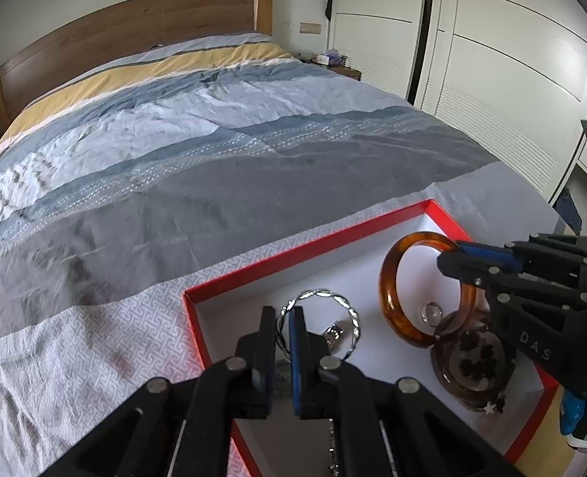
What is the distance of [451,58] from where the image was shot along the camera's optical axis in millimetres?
828

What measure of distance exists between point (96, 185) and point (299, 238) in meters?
0.288

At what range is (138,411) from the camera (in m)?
0.048

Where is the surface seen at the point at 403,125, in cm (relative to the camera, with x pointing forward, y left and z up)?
(44.2, -22.1, 22.6)

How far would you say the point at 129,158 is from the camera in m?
0.315

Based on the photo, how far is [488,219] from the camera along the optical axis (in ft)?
0.819

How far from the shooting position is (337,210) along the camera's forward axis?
9.38 inches

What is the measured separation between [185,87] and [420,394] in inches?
31.05

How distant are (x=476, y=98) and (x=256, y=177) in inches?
47.27

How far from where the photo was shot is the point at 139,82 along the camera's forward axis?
0.720m

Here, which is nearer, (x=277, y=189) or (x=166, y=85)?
(x=277, y=189)

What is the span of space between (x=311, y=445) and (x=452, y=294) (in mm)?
155

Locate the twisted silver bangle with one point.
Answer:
[341,302]

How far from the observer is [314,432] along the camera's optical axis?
0.115 metres

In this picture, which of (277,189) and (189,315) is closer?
(189,315)

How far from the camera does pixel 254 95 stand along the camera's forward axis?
0.511m

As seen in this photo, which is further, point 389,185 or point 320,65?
point 320,65

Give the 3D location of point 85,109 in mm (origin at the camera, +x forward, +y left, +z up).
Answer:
(545, 669, 431)
